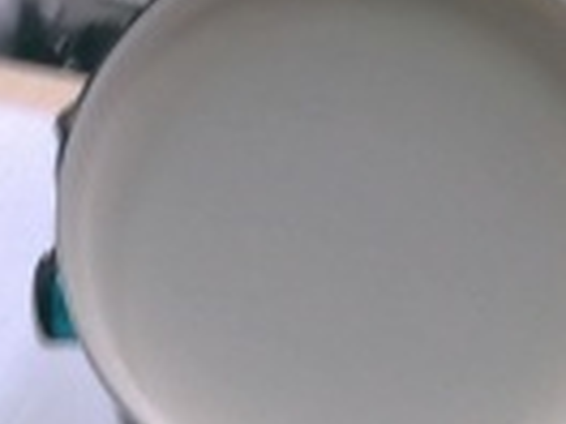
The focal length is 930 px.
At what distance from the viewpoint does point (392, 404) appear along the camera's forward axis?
0.297 ft

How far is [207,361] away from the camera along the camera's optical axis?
91 mm

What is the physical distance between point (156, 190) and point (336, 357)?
0.024 metres

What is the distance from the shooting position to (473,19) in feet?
0.312

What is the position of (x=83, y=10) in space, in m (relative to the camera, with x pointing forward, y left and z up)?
(2.530, 0.537, 0.537)

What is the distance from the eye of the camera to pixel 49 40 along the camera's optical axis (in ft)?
6.541

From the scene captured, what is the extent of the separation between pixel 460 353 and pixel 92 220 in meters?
0.039

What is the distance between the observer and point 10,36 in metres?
1.952

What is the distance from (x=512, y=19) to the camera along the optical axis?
0.094 m

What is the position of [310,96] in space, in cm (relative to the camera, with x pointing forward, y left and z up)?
(9.5, -0.3, 1.1)

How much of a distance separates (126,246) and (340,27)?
0.031 metres

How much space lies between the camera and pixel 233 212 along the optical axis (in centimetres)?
9.4

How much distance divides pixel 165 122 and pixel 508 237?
0.036 metres

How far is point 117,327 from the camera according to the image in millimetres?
91

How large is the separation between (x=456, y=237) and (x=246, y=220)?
0.069 ft

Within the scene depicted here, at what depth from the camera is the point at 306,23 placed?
95 millimetres

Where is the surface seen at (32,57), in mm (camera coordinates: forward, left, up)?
(1992, 535, 325)
